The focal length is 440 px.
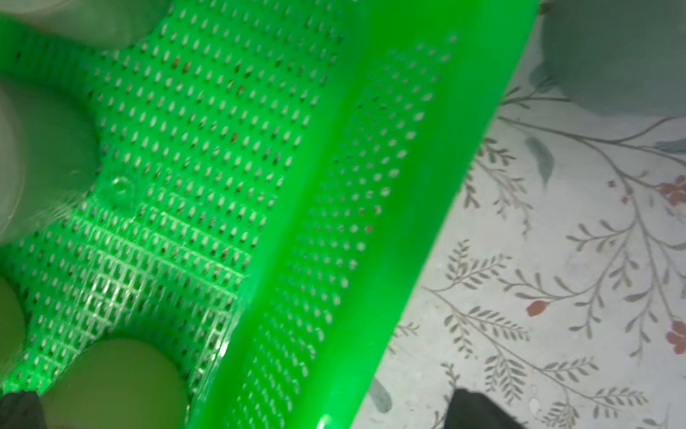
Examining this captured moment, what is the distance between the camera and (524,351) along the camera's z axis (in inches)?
11.34

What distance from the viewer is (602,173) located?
27.9 cm

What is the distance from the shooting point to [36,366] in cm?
24.3

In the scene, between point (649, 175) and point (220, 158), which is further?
point (649, 175)

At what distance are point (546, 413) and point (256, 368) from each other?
17.3 cm

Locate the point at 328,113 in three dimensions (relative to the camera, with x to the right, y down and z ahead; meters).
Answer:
(-0.010, -0.054, 0.248)

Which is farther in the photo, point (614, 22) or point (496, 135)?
point (496, 135)

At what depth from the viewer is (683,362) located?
11.93 inches

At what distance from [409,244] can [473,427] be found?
7.7cm

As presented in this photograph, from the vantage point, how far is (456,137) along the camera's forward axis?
16.4 centimetres

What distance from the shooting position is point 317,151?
249mm

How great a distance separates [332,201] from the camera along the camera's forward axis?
22.2 cm

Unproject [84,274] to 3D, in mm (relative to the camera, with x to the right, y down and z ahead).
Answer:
(-155, 34, 239)

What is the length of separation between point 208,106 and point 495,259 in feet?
0.598

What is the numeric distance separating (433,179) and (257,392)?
0.129 m

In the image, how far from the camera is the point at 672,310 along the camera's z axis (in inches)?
11.70

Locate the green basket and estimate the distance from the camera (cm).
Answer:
(470, 93), 16.2 cm

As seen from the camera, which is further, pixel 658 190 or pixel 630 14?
pixel 658 190
